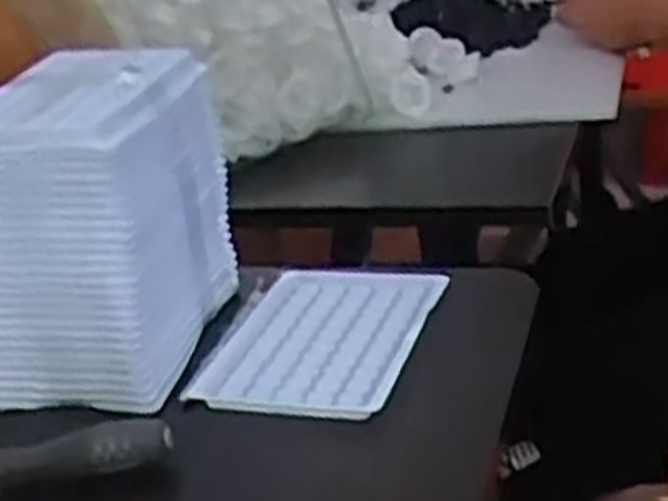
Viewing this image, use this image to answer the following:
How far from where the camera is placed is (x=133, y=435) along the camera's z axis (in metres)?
0.479

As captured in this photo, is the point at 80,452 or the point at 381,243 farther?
the point at 381,243

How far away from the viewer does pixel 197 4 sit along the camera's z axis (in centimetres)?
70.0

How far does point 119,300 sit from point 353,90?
0.333m

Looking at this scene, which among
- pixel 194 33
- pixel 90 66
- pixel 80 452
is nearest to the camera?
pixel 80 452

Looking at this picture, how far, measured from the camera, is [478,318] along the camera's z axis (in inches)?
25.40

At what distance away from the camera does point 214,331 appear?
58.0 centimetres

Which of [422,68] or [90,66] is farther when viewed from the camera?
[422,68]

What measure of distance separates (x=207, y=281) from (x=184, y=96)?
0.097 m

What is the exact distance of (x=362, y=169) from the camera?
82.8cm

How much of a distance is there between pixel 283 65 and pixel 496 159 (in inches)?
8.81

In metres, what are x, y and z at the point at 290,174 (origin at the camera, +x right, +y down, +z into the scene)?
(-0.031, -0.054, 0.796)

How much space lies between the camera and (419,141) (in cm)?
85.1

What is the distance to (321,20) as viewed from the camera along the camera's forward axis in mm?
751

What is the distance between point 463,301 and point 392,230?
4.32 inches

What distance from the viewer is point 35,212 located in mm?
499

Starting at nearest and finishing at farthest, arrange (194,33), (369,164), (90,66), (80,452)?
1. (80,452)
2. (90,66)
3. (194,33)
4. (369,164)

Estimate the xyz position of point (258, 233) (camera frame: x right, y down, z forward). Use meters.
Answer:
(-0.052, -0.011, 0.772)

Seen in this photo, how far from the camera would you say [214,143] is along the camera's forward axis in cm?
59.2

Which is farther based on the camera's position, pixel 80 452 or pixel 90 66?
pixel 90 66

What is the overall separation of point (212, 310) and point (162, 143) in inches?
4.06

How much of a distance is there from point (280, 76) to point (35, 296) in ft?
0.945

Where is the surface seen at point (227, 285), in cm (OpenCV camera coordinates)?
(-5.9, 1.9, 61.5)
